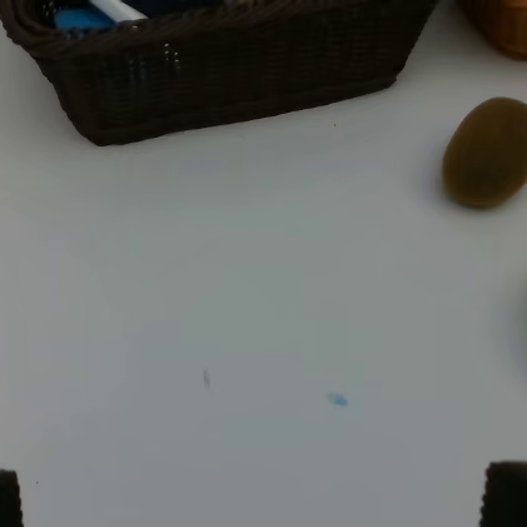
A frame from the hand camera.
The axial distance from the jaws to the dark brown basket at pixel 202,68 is 39.6 cm.
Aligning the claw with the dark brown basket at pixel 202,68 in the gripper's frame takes 1.8 cm left and 2.4 cm up.
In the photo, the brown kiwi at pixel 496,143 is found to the right of the gripper.
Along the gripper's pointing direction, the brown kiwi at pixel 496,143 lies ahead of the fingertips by 36.2 cm.
